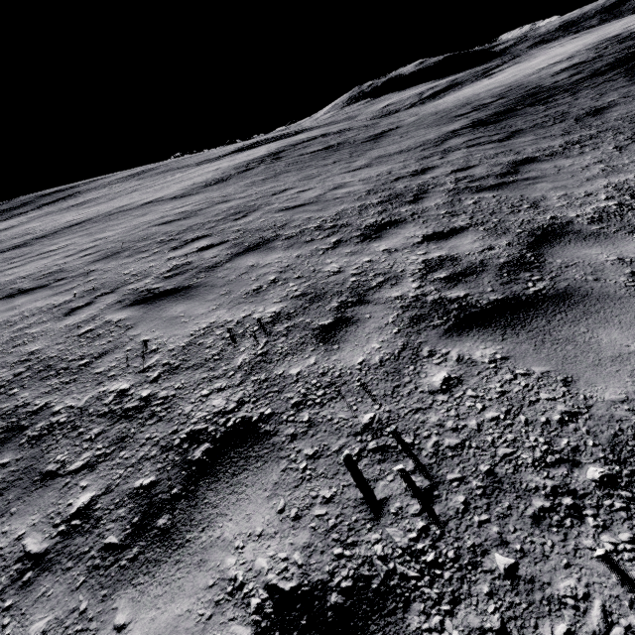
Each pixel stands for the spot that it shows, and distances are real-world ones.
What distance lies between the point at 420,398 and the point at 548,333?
3.59 ft

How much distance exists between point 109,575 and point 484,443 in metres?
1.97

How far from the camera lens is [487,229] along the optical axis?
13.3ft

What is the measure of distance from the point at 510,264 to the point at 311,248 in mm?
2643

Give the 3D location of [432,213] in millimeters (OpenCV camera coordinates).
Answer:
(1815, -1642, 5027)

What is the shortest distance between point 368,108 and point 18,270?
44670 millimetres

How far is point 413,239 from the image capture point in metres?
4.27

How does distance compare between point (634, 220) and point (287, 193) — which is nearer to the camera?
point (634, 220)

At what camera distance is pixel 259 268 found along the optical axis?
14.9ft

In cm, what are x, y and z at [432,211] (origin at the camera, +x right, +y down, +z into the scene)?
(184, -170, 511)

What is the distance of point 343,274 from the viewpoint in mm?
3791

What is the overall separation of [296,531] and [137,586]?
0.76m

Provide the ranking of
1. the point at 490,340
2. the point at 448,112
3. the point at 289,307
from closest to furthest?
the point at 490,340 < the point at 289,307 < the point at 448,112

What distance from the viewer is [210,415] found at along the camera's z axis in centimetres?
227

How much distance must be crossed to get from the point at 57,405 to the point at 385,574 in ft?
9.65

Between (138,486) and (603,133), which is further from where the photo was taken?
(603,133)

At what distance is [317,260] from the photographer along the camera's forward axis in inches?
171

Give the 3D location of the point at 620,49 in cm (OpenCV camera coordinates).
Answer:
(1467, -1299, 1537)

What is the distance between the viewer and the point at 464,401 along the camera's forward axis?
6.30 ft

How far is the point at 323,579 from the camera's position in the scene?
1.33 metres

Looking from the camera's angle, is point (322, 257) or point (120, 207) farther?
point (120, 207)

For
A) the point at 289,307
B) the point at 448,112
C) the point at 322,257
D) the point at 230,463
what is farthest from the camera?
the point at 448,112

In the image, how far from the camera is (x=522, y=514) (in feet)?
4.52
